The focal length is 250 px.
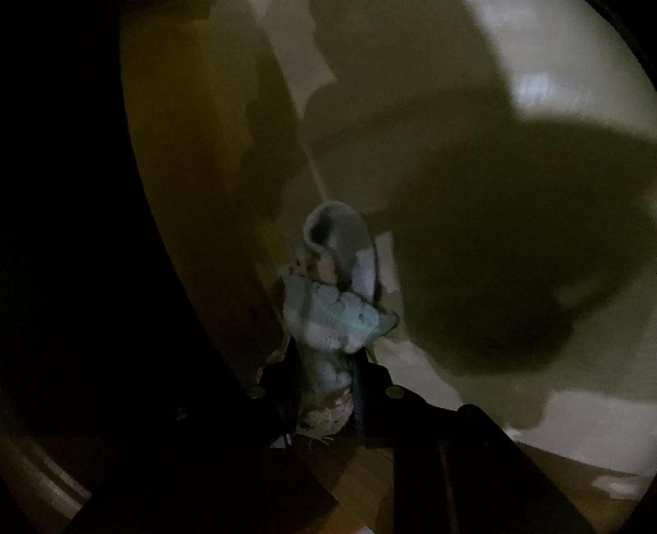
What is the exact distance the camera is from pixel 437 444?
0.056 metres

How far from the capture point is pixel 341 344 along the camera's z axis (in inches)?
4.38

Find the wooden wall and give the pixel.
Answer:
[185, 185]

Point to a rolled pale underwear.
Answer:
[333,288]
